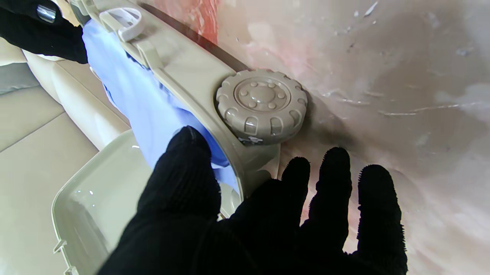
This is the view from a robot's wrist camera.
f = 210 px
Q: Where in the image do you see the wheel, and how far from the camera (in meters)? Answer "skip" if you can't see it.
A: (262, 104), 0.113m
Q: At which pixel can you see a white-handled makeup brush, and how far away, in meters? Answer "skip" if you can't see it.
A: skip
